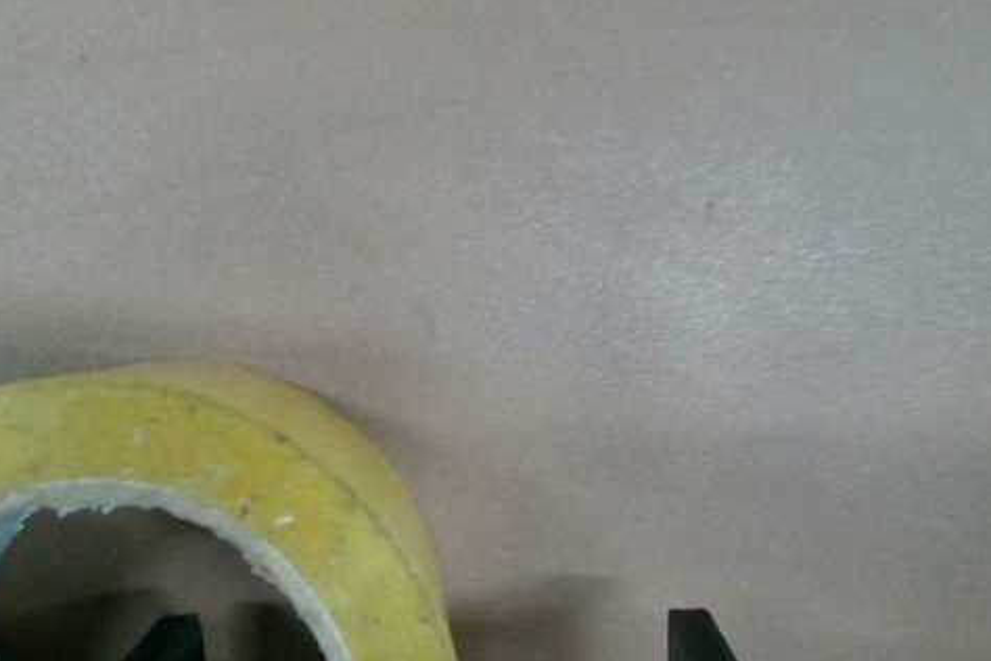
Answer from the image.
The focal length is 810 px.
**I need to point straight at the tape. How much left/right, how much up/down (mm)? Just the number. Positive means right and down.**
[-26, -51]

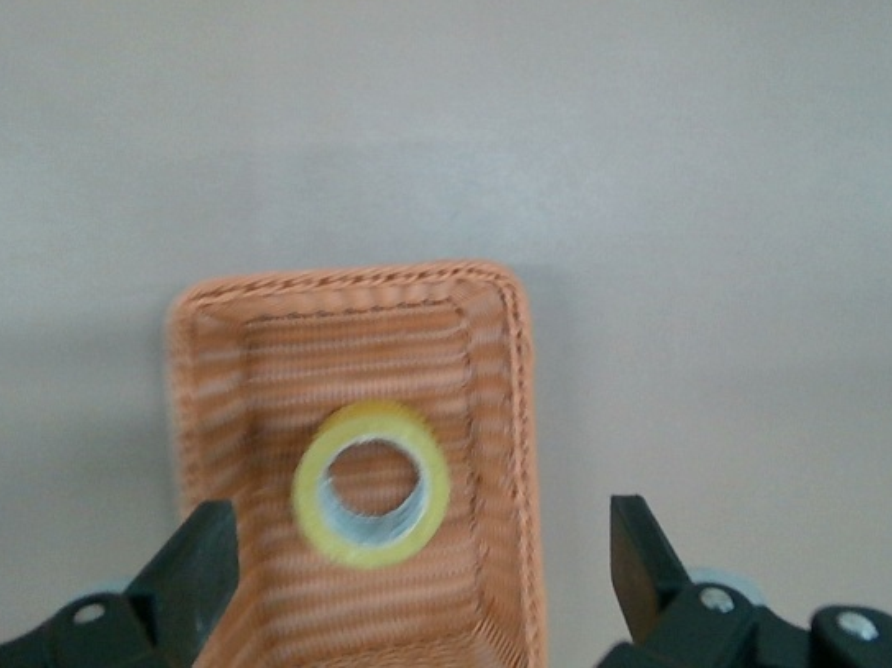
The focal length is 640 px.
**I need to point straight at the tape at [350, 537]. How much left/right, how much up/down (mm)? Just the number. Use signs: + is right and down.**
[-71, 167]

